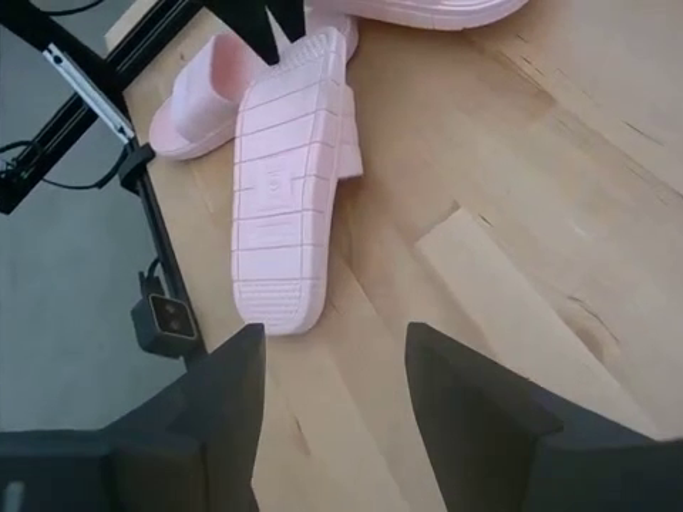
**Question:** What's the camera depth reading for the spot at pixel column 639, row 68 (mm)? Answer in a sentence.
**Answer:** The spot at pixel column 639, row 68 sits 316 mm from the camera.

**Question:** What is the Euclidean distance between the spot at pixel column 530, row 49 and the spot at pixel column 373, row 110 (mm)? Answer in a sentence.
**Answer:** The direct distance between the spot at pixel column 530, row 49 and the spot at pixel column 373, row 110 works out to 126 mm.

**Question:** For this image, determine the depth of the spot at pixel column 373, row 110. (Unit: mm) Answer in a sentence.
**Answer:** Seen from the camera, the spot at pixel column 373, row 110 lies at a depth of 408 mm.

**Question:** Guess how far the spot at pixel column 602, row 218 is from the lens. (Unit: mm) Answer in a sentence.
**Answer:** Looking through the camera, the spot at pixel column 602, row 218 is about 293 mm away.

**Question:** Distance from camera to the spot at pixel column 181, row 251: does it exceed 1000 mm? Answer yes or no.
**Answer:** no

